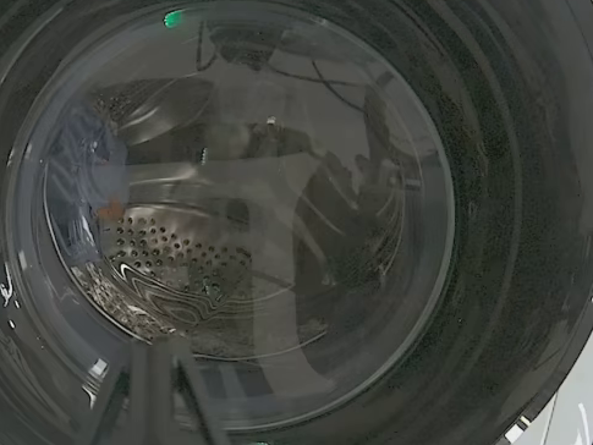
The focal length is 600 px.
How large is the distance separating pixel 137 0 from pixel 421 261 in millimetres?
228

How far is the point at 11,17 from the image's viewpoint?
29.8 centimetres

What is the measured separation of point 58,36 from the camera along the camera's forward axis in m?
0.32

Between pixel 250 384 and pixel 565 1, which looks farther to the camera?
pixel 250 384

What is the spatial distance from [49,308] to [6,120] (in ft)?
0.44

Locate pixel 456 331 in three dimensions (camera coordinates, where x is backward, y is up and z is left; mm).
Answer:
(-390, -68, -95)

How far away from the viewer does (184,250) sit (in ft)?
1.33

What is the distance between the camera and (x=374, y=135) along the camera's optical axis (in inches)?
15.15

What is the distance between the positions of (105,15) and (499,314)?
285mm

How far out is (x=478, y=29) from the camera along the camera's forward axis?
13.20 inches

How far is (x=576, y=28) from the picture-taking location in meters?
0.33

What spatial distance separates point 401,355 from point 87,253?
0.22m

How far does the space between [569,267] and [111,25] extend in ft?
0.94

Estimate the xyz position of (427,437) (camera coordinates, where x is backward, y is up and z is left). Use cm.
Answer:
(-40.8, -14.0, -8.3)

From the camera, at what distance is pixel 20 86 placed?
0.32m

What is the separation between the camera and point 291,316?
1.370 feet

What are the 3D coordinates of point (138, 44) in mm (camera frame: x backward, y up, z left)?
(-344, 105, 92)

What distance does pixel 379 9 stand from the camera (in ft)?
1.11

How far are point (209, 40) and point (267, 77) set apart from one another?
42mm
